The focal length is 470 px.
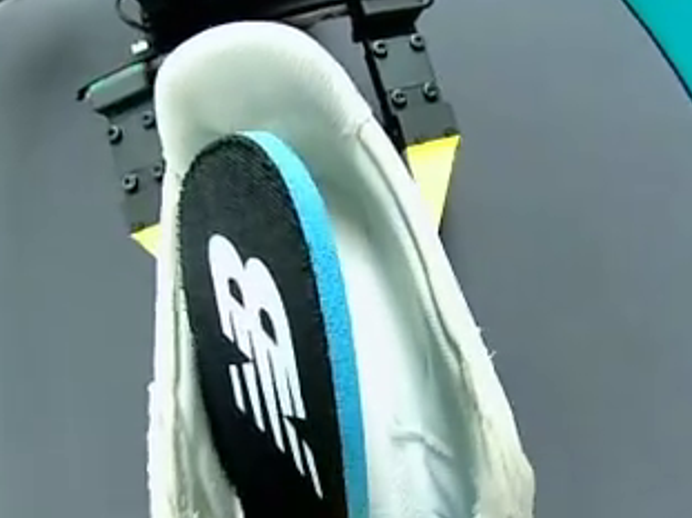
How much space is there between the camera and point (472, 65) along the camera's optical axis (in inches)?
9.07

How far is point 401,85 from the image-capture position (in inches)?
6.29

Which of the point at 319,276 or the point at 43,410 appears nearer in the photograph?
the point at 319,276

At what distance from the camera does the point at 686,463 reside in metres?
0.153

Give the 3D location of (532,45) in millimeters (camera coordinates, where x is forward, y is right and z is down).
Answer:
(234, 103, -127)

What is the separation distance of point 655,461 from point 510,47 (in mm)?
222

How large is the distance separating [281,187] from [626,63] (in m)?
0.248

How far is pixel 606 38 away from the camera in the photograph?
0.235 metres

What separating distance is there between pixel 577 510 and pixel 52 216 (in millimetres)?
302

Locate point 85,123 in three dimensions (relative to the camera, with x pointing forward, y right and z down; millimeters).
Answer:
(250, -157, -92)

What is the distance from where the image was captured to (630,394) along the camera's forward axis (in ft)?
0.549

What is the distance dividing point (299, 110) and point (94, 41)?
27.6cm

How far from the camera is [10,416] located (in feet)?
0.631

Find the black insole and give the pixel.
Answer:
(263, 336)

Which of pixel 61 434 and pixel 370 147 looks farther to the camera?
pixel 61 434

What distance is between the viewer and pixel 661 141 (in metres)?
0.208

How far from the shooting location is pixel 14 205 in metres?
0.238

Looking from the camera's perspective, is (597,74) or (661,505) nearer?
(661,505)
